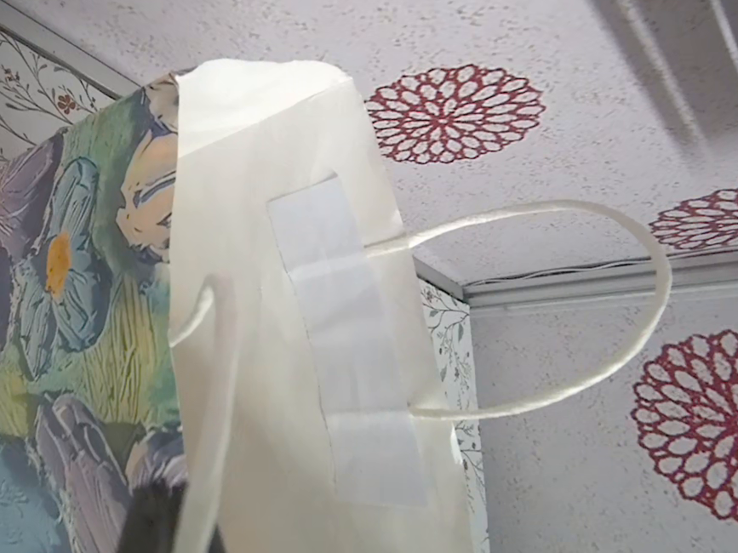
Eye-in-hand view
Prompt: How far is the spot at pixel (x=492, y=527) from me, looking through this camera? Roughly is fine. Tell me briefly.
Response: Looks like 100 cm.

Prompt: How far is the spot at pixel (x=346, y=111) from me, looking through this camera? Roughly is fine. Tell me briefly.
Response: Looks like 24 cm.

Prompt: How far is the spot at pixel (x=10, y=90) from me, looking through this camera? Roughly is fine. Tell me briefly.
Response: Looks like 36 cm.

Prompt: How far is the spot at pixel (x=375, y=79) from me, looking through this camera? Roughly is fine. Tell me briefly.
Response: Looks like 53 cm.

